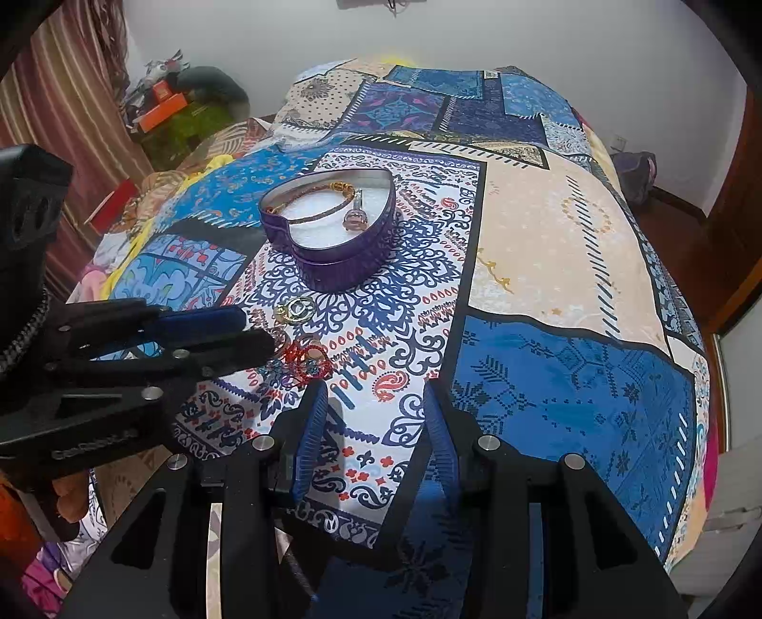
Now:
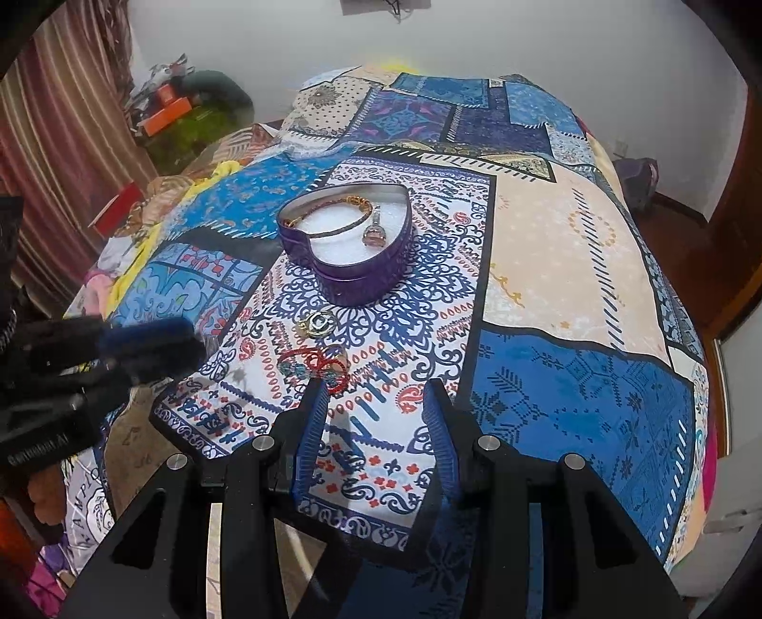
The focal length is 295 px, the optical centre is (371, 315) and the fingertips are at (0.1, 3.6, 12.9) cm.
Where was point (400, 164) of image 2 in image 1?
[388, 151]
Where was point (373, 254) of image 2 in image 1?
[351, 238]
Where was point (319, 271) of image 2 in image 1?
[298, 256]
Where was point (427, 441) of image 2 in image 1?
[404, 433]
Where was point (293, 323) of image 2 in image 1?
[272, 310]
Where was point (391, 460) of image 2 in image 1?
[365, 452]
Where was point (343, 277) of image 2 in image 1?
[321, 261]
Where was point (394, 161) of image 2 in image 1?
[383, 149]
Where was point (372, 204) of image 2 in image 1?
[355, 189]
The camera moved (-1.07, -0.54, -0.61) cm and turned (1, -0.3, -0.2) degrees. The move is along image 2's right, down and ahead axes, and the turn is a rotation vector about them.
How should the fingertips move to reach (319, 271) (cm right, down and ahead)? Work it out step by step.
Same point in image 1: (298, 256)
Lens distortion: too large to triangulate
Depth ≈ 17.2 cm
Right of the camera = (x - centre x) · depth / focal length = (319 - 371) · 17.2 / 295 = -3.0 cm
Down from the camera = (y - centre y) · depth / focal length = (271 - 315) · 17.2 / 295 = -2.6 cm
From the fingertips = (right, down, depth) - fingertips = (-3.0, -2.6, 17.2) - (0.1, 3.6, 12.9) = (-3.1, -6.2, 4.3) cm
If I closed now, would that point be between the fingertips? no
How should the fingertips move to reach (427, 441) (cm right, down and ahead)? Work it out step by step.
Same point in image 1: (404, 433)
Lens distortion: too large to triangulate
Depth ≈ 12.0 cm
Right of the camera ≈ 2.5 cm
Down from the camera ≈ 5.6 cm
From the fingertips = (right, down, depth) - fingertips = (2.5, 5.6, 12.0) - (0.1, 3.6, 12.9) = (2.4, 2.0, -0.9) cm
If I closed now, would that point be between the fingertips? maybe
